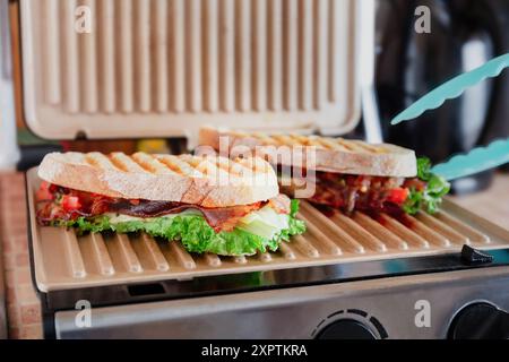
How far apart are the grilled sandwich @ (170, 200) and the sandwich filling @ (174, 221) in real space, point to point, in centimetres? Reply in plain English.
distance from the grilled sandwich @ (170, 200) to the sandwich filling @ (174, 221) is roughly 1.3 cm
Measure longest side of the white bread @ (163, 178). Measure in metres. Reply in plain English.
The longest side of the white bread @ (163, 178) is approximately 0.140 m.
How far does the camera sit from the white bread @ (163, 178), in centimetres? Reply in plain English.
The estimated depth of the white bread @ (163, 178) from the camera is 66.9 cm.
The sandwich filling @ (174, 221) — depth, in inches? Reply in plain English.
The sandwich filling @ (174, 221) is at a depth of 26.2 in.
